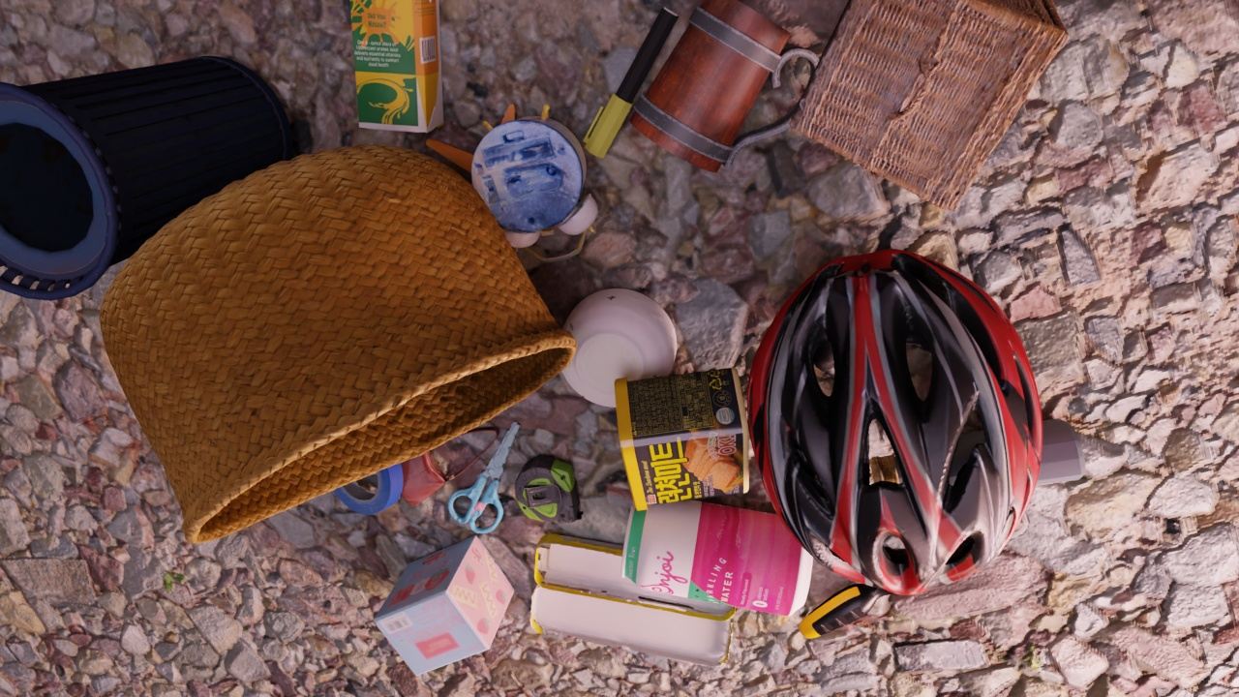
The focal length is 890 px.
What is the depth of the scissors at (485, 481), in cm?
87.6
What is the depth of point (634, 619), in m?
0.889
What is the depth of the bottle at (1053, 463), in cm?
74.8
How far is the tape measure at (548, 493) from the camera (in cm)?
85.4
